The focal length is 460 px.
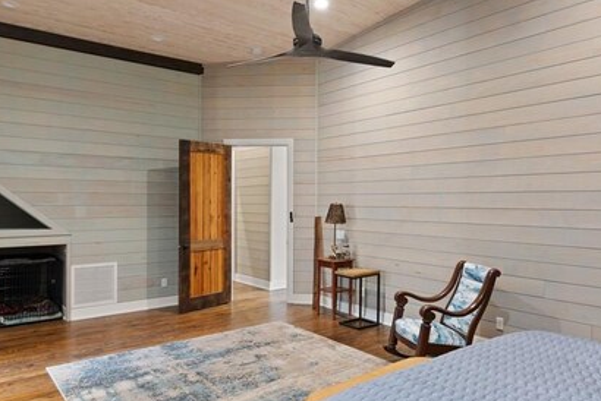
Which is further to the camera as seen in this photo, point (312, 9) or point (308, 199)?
point (308, 199)

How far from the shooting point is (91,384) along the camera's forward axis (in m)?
3.52

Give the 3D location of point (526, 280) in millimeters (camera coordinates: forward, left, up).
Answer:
(3545, -1827, -644)

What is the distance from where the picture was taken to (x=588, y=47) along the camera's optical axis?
125 inches

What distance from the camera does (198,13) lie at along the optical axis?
4858 mm

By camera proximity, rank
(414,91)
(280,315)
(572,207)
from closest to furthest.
(572,207), (414,91), (280,315)

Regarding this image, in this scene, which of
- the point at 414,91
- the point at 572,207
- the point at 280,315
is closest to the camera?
the point at 572,207

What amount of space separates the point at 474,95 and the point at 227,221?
3.58 meters

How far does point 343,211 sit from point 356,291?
3.21 ft

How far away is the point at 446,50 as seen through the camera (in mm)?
4309

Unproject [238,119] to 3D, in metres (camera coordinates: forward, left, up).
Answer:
(6.38, 0.83, 1.10)

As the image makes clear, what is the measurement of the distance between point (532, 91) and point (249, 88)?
12.5ft

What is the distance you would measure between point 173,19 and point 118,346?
3.34 meters

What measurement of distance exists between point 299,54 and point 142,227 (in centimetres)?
378

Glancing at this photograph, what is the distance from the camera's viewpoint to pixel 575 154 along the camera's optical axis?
324 cm

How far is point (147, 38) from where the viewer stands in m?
5.58

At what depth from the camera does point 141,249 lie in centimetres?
612

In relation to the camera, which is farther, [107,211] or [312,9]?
[107,211]

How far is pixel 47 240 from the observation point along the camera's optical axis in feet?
17.1

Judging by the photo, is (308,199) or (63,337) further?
(308,199)

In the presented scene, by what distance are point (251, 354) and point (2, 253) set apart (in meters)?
3.56

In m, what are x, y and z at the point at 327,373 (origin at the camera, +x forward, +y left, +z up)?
(3.58, -0.22, -1.38)

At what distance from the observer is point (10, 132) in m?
5.34
